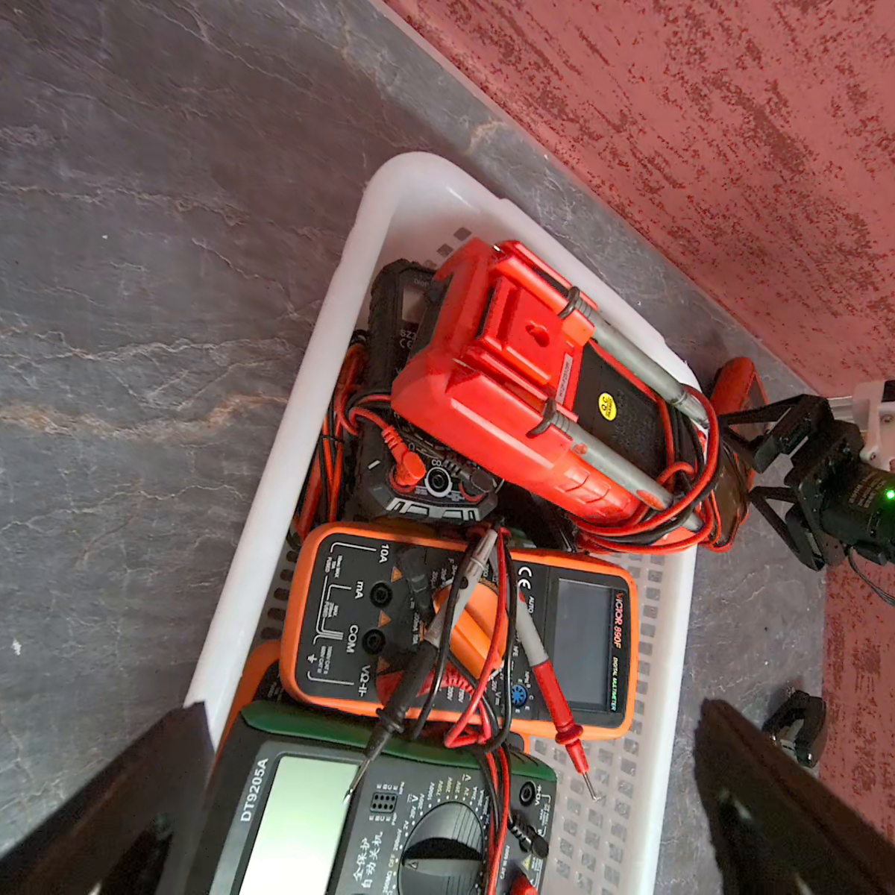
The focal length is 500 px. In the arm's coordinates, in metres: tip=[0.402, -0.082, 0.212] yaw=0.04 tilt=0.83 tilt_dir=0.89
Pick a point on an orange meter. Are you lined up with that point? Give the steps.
Orange meter: pixel (371, 576)
Where the gripper would land if lowered straight down: (219, 590)
Gap right in the picture ≈ 0.049 m
Gap up in the picture ≈ 0.010 m
Picture right, in the arm's axes = (cos(yaw), sin(yaw)) = (cos(0.04), sin(0.04)) = (0.999, 0.040)
Picture up, in the arm's axes = (-sin(yaw), cos(yaw)) = (-0.040, 0.999)
Move = gap right · picture right + gap up · picture up = 0.049 · (0.999, 0.040) + 0.010 · (-0.040, 0.999) = (0.049, 0.012) m
New position = tip + move = (0.402, -0.082) + (0.049, 0.012) = (0.451, -0.070) m
Length of the move = √(0.049² + 0.012²) = 0.050 m
Lined up (within 0.02 m)? 0.050 ≥ 0.02, so no
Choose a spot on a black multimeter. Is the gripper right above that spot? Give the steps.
Black multimeter: pixel (286, 840)
Where the gripper would land if lowered straight down: (219, 590)
Gap right in the picture ≈ 0.012 m
Gap up in the picture ≈ -0.080 m
Picture right, in the arm's axes = (cos(yaw), sin(yaw)) = (cos(0.04), sin(0.04)) = (0.999, 0.040)
Picture up, in the arm's axes = (-sin(yaw), cos(yaw)) = (-0.040, 0.999)
Move = gap right · picture right + gap up · picture up = 0.012 · (0.999, 0.040) + (-0.080) · (-0.040, 0.999) = (0.015, -0.079) m
New position = tip + move = (0.402, -0.082) + (0.015, -0.079) = (0.417, -0.161) m
Length of the move = √(0.015² + (-0.079)²) = 0.080 m
Lined up (within 0.02 m)? 0.080 ≥ 0.02, so no
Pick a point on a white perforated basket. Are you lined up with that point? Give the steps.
White perforated basket: pixel (426, 206)
Where the gripper would land if lowered straight down: (219, 590)
Gap right in the picture ≈ 0.060 m
Gap up in the picture ≈ 0.166 m
Picture right, in the arm's axes = (cos(yaw), sin(yaw)) = (cos(0.04), sin(0.04)) = (0.999, 0.040)
Picture up, in the arm's axes = (-sin(yaw), cos(yaw)) = (-0.040, 0.999)
Move = gap right · picture right + gap up · picture up = 0.060 · (0.999, 0.040) + 0.166 · (-0.040, 0.999) = (0.053, 0.168) m
New position = tip + move = (0.402, -0.082) + (0.053, 0.168) = (0.455, 0.086) m
Length of the move = √(0.053² + 0.168²) = 0.176 m
Lined up (within 0.02 m)? 0.176 ≥ 0.02, so no
